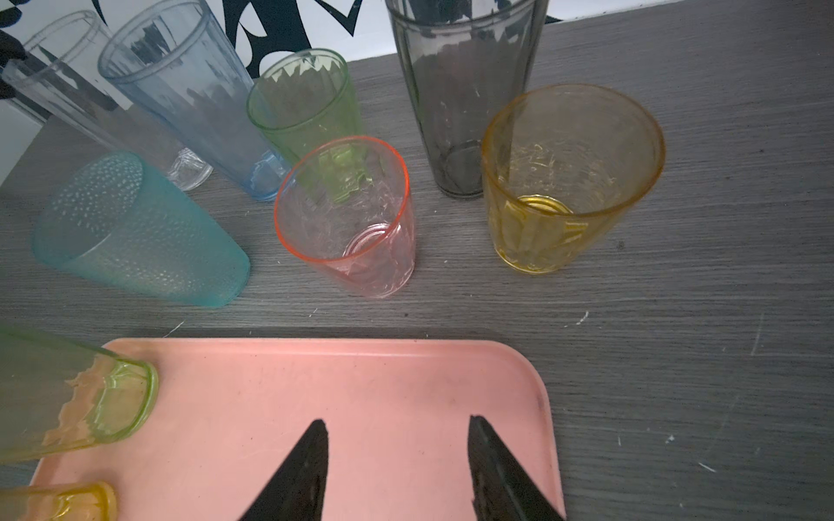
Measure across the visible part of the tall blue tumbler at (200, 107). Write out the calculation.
Physical size ≈ 7.2 cm
Edges: (177, 136), (239, 60)
Apparent size = sqrt((239 - 177)^2 + (136 - 60)^2) = 98 px
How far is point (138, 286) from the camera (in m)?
0.199
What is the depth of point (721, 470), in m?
0.155
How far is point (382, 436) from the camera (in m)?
0.194
